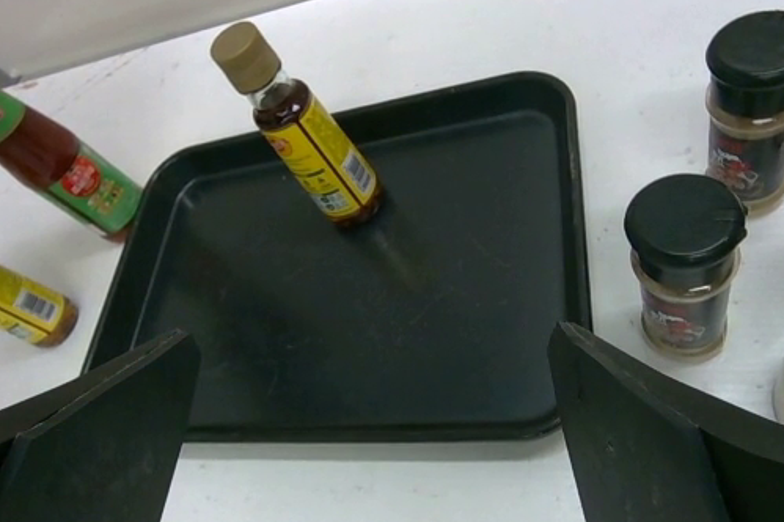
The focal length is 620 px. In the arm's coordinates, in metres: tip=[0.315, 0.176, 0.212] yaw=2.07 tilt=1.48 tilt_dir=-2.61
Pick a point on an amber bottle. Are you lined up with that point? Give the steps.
Amber bottle: pixel (299, 129)
Spot straight below the gripper: (541, 508)
Gap right in the picture ~ -0.088 m
Gap up in the picture ~ 0.192 m
Picture right, in the arm's axes = (cos(yaw), sin(yaw)) = (cos(2.07), sin(2.07)) = (-0.479, 0.878)
Picture up, in the arm's axes = (-sin(yaw), cos(yaw)) = (-0.878, -0.479)
Move = gap right * picture right + gap up * picture up = -0.088 * (-0.479, 0.878) + 0.192 * (-0.878, -0.479) = (-0.126, -0.169) m
Target = tip + move = (0.315, 0.176) + (-0.126, -0.169) = (0.189, 0.007) m
Distance to move = sqrt((-0.126)**2 + (-0.169)**2) = 0.211 m
Lined up (within 0.02 m)? 0.211 >= 0.02, so no
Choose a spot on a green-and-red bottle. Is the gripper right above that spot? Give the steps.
Green-and-red bottle: pixel (36, 162)
Spot straight below the gripper: (541, 508)
Gap right in the picture ~ -0.297 m
Gap up in the picture ~ 0.236 m
Picture right, in the arm's axes = (cos(yaw), sin(yaw)) = (cos(2.07), sin(2.07)) = (-0.479, 0.878)
Picture up, in the arm's axes = (-sin(yaw), cos(yaw)) = (-0.878, -0.479)
Move = gap right * picture right + gap up * picture up = -0.297 * (-0.479, 0.878) + 0.236 * (-0.878, -0.479) = (-0.065, -0.374) m
Target = tip + move = (0.315, 0.176) + (-0.065, -0.374) = (0.250, -0.198) m
Distance to move = sqrt((-0.065)**2 + (-0.374)**2) = 0.380 m
Lined up (within 0.02 m)? 0.380 >= 0.02, so no
